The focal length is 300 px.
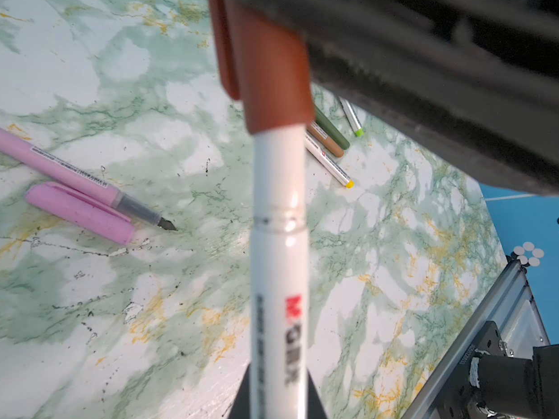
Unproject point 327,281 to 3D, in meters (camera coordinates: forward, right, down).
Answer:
(0.293, 0.047, 0.065)

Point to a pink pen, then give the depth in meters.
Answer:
[49, 164], 0.171 meters

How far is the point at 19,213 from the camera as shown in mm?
166

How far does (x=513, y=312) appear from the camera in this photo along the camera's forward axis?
53.6cm

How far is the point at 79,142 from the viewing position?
7.53 inches

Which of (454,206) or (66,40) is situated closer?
(66,40)

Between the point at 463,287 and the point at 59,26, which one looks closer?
the point at 59,26

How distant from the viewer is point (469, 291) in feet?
1.516

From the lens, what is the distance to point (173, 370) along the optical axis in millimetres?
196

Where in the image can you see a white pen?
[277, 242]

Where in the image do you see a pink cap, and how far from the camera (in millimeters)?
(79,212), 173 millimeters

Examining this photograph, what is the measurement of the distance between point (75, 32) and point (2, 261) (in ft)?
0.482

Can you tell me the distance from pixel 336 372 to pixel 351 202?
0.161m

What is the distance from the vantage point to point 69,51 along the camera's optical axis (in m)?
0.199

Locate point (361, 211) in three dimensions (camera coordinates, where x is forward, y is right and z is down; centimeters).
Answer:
(34.7, 9.4, 0.2)

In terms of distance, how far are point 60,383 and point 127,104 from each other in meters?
0.167

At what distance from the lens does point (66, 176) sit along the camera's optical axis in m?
0.175

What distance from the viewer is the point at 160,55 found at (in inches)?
9.39

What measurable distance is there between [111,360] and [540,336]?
28.79 inches

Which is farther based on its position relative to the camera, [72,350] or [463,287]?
[463,287]
